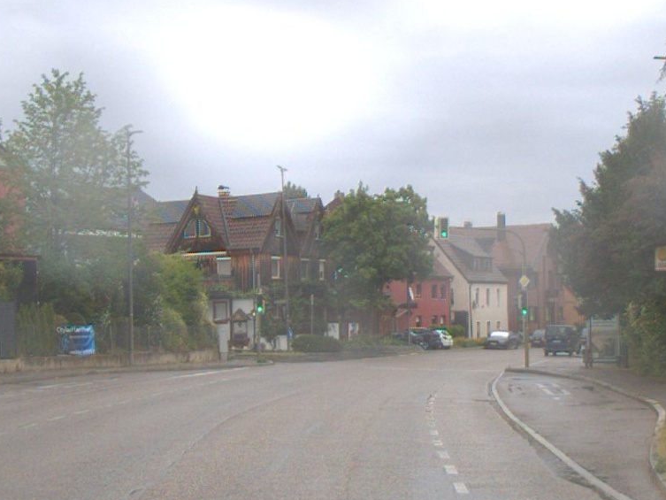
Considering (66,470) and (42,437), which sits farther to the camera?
(42,437)

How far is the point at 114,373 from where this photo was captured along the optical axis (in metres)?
47.3

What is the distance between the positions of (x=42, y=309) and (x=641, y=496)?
3566 centimetres

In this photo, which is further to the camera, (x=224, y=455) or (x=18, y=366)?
(x=18, y=366)

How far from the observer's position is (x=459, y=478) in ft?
51.6

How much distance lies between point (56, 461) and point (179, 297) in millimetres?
47415

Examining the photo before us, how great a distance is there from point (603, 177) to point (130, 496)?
128 ft

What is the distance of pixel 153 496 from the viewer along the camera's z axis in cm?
1373

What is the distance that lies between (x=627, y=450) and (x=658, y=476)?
3.67m

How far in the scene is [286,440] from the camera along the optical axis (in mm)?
20796

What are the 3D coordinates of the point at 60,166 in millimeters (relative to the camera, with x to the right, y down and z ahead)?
(-10184, -2948, 53682)

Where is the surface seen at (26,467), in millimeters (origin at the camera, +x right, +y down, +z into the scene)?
(-3507, 2367, 16225)

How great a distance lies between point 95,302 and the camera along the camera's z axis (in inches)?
2066

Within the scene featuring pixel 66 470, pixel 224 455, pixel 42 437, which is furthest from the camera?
pixel 42 437

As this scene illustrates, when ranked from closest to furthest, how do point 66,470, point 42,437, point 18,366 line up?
point 66,470, point 42,437, point 18,366

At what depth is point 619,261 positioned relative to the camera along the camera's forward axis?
38539 millimetres

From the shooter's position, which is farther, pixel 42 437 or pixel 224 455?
pixel 42 437

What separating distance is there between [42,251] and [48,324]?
14.1 feet

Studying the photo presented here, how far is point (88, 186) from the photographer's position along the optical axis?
179 ft

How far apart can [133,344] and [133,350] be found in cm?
20

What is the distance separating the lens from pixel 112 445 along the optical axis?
1938 cm

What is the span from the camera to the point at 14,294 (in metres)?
43.9

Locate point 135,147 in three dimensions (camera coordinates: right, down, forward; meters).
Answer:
(-7.34, -3.61, 53.49)
